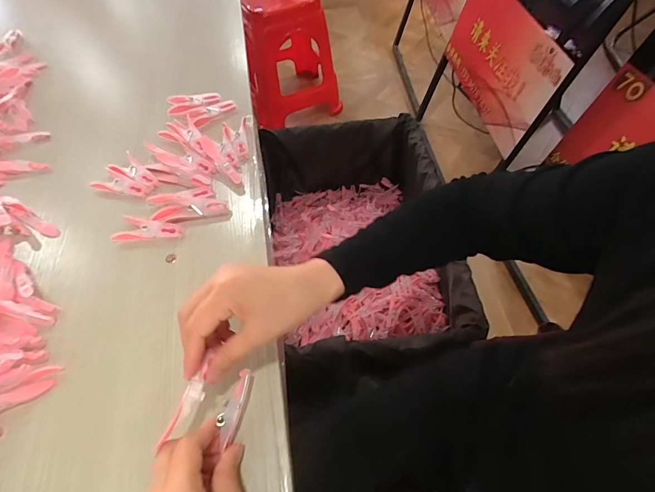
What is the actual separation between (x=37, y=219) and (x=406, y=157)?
92.5 centimetres

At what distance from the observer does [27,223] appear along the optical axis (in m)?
0.45

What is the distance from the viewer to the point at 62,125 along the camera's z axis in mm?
2020

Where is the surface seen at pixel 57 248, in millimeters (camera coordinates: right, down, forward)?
(-313, 3, 434)

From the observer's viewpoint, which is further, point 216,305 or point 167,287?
point 167,287

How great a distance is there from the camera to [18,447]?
0.32 meters

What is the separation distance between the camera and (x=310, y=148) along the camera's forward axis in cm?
108.0

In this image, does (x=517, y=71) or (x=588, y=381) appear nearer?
(x=588, y=381)

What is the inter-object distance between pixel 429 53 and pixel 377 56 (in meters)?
0.28

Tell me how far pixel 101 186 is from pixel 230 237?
182 mm

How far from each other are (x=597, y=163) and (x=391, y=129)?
2.729 ft

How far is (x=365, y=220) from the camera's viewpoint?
107.5 cm

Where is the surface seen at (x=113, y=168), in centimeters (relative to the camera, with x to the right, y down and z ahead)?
(-27.8, -10.1, 48.8)

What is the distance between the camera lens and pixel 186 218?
0.44 meters

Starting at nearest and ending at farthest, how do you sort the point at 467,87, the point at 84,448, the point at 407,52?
the point at 84,448 → the point at 467,87 → the point at 407,52

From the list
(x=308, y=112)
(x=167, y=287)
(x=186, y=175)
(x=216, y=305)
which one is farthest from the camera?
(x=308, y=112)

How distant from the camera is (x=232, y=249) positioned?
1.432 ft

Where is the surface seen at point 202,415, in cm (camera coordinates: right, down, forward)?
(-11.0, 14.9, 33.1)

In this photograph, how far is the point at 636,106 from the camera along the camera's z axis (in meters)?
0.83

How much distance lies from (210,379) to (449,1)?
160.7 centimetres

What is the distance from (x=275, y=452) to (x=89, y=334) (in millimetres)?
220

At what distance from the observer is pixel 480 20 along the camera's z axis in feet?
3.85
